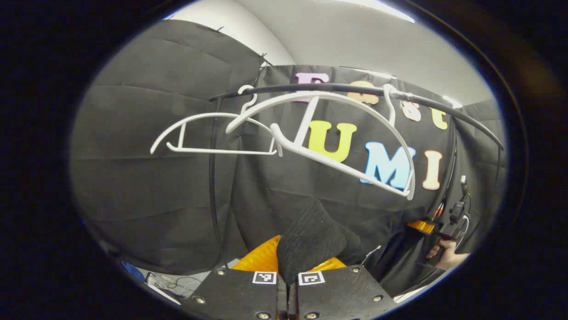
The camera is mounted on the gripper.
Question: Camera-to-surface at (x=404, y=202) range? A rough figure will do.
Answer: 645 mm

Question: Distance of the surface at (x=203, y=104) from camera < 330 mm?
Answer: nope

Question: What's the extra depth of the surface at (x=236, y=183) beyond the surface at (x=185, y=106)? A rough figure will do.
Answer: 398 mm

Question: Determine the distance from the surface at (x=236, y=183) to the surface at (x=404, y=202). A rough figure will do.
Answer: 1181 mm

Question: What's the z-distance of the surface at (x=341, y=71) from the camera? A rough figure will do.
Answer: 981 mm

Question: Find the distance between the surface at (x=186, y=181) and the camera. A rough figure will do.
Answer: 712 mm

